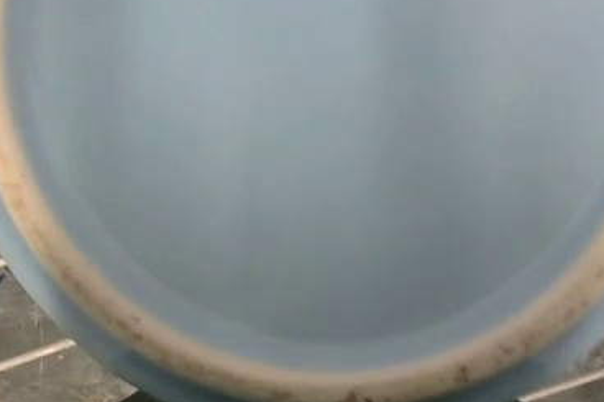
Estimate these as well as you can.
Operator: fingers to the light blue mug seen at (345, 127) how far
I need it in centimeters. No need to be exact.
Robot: That's about 8 centimeters.
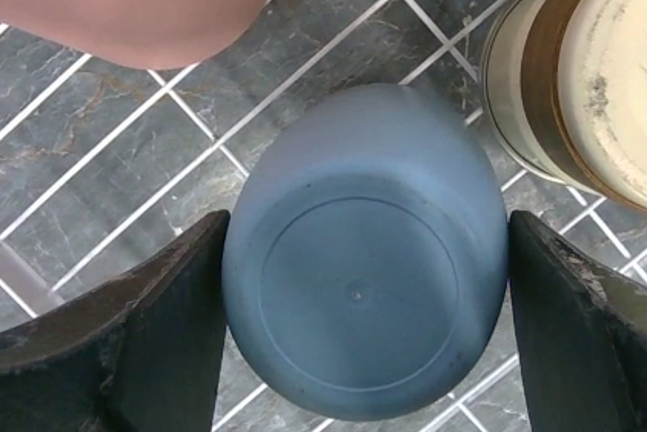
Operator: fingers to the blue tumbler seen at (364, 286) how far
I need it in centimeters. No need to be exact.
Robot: That's about 4 centimeters.
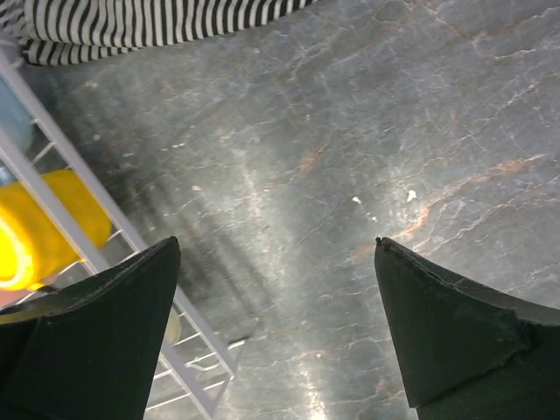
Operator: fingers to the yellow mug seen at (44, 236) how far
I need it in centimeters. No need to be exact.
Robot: That's about 22 centimeters.
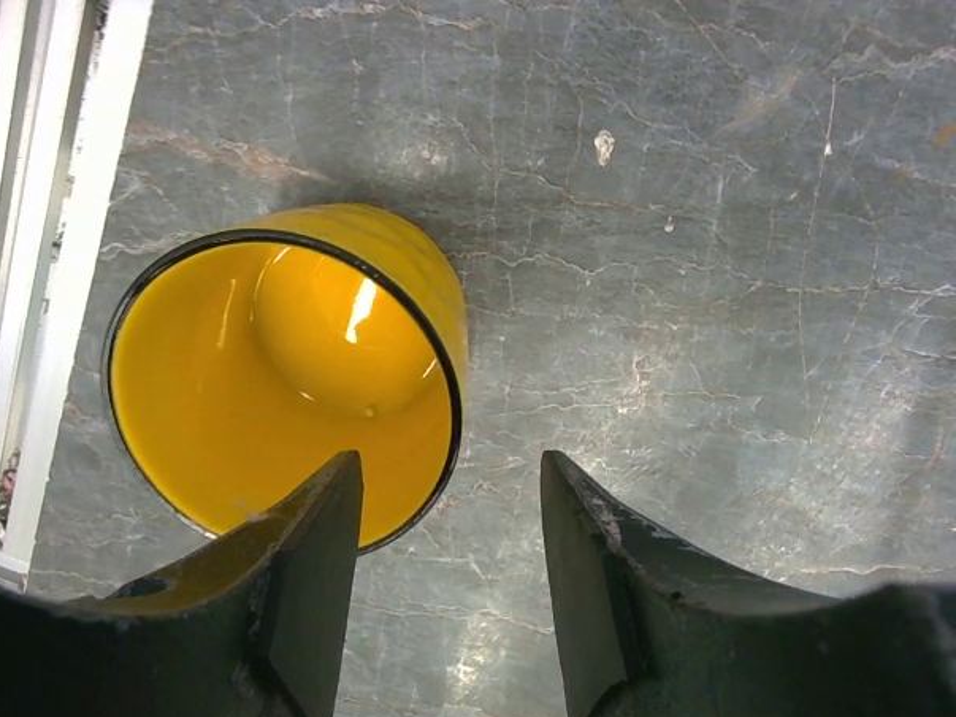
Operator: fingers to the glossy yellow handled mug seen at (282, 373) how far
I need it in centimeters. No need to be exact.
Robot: That's about 10 centimeters.
